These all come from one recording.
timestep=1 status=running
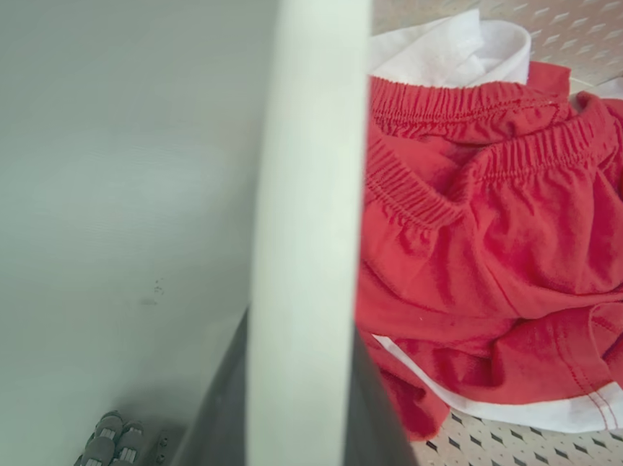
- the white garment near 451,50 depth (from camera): 16 cm
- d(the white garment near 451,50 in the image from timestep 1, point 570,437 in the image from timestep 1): 20 cm
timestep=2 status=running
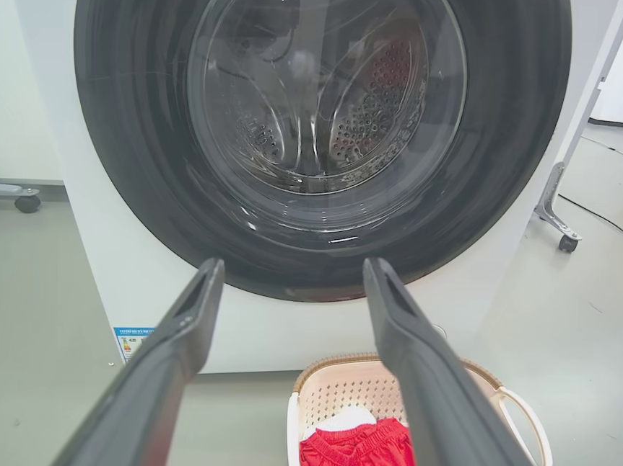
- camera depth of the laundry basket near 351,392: 50 cm
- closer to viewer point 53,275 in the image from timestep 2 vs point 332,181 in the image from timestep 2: point 332,181 in the image from timestep 2
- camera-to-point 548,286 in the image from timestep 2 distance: 106 cm
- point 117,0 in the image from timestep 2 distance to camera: 30 cm
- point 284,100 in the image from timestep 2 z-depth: 42 cm
